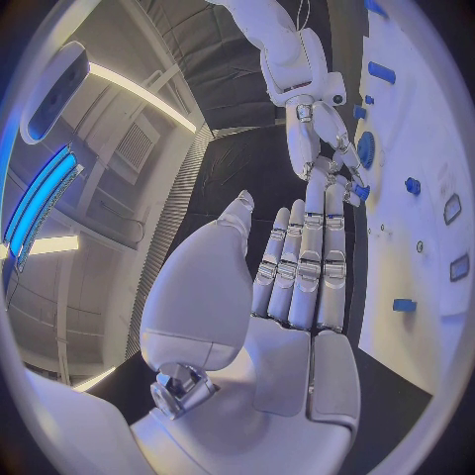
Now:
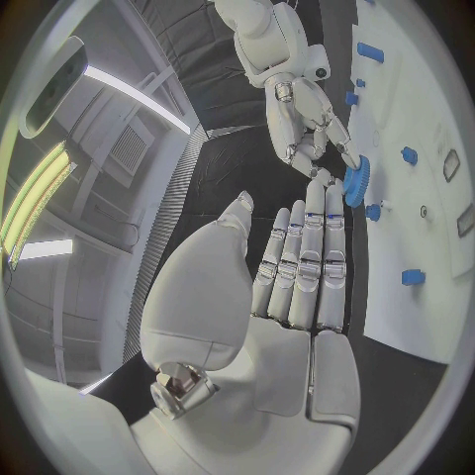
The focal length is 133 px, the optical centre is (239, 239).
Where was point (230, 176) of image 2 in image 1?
[235, 177]
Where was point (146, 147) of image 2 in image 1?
[152, 145]
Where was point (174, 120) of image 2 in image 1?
[180, 118]
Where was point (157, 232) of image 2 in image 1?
[162, 229]
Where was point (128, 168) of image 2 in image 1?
[133, 165]
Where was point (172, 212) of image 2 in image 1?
[177, 210]
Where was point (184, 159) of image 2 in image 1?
[189, 158]
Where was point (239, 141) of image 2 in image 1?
[245, 141]
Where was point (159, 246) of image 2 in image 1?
[164, 244]
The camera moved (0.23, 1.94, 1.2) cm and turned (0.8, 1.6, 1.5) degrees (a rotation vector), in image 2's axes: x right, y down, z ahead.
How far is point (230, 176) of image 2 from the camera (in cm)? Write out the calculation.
Match in image 1: (235, 177)
Lens distortion: too large to triangulate
Estimated depth ~ 102.8 cm
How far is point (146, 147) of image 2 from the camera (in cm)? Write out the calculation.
Match in image 1: (152, 145)
Lens distortion: too large to triangulate
Estimated depth ~ 153.2 cm
